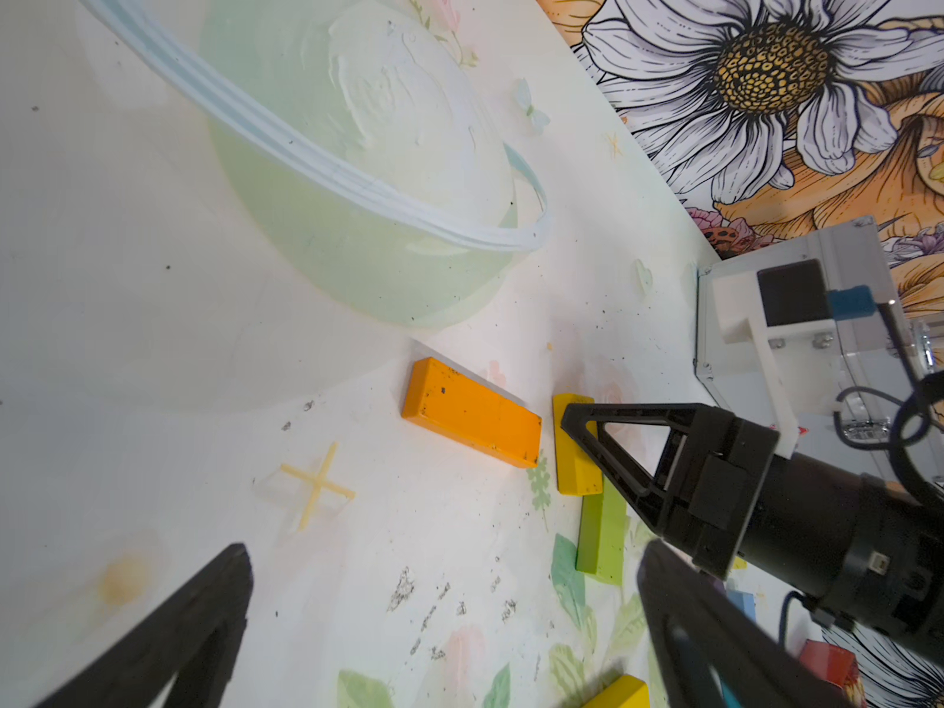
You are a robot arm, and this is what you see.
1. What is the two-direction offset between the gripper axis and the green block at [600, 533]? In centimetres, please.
9.5 centimetres right; 12.5 centimetres down
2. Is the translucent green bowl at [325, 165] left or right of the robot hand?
left
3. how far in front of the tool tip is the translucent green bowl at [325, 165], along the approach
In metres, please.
~0.144 metres
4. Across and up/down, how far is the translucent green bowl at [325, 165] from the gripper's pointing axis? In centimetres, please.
6.0 centimetres left; 7.3 centimetres up
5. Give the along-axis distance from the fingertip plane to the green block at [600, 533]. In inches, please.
~4.3 inches
